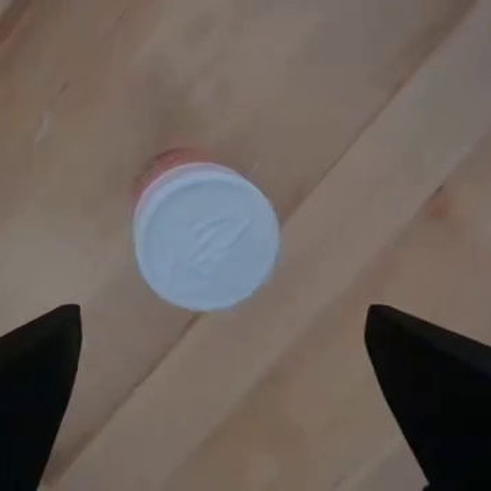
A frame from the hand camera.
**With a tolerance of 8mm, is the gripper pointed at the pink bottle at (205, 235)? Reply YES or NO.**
NO

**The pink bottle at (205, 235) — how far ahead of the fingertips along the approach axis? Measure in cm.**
1.7cm

